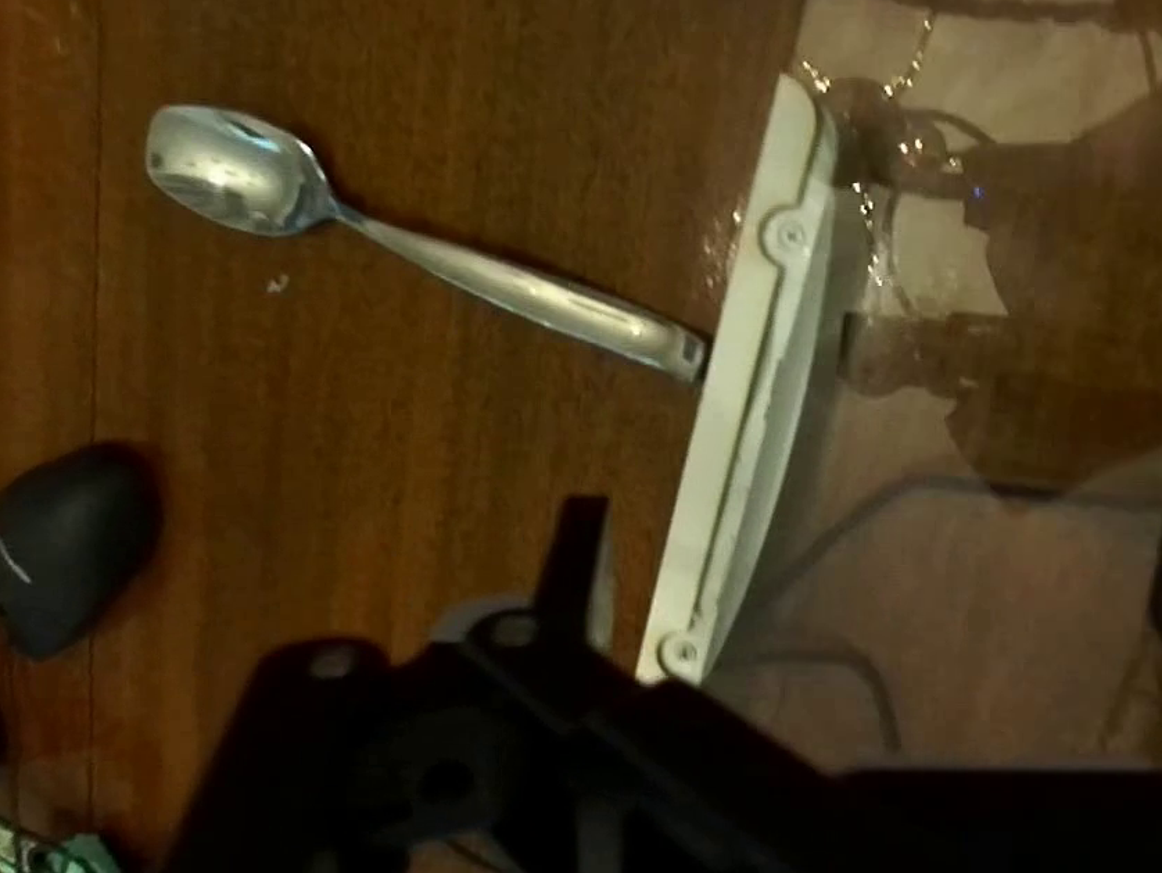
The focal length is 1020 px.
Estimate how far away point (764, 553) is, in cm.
31.2
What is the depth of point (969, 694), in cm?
29.5
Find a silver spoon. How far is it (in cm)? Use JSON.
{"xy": [232, 165], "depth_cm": 33.2}
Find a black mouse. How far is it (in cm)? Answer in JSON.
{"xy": [72, 526], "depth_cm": 39.1}
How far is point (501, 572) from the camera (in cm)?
35.0
